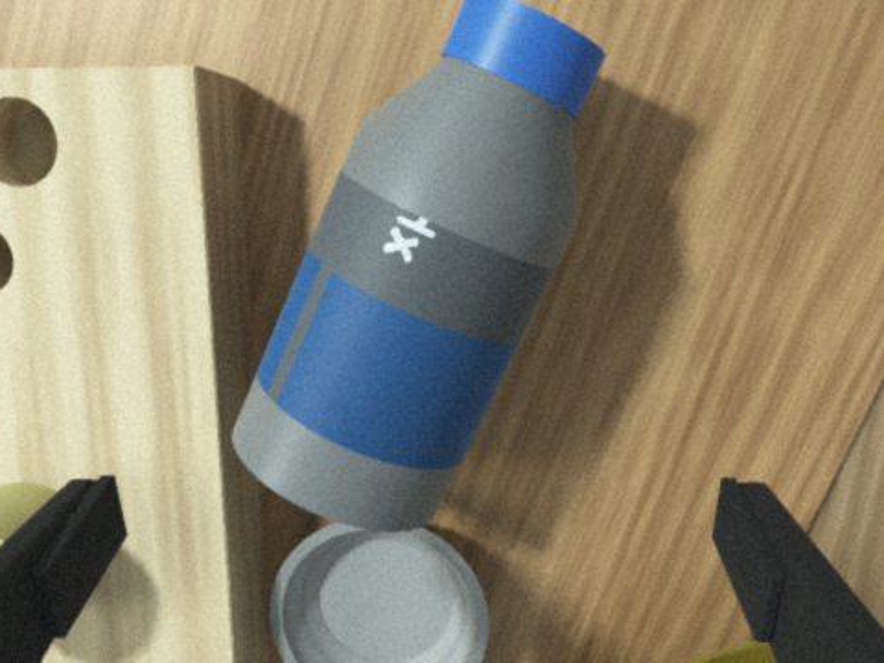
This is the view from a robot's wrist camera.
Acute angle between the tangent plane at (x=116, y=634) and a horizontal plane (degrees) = 0
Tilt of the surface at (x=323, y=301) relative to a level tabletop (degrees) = 36
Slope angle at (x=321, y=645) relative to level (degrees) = 47
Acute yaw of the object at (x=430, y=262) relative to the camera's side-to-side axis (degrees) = 66
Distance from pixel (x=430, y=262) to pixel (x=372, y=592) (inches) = 4.1
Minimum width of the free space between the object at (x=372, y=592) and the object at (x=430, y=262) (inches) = 0.4
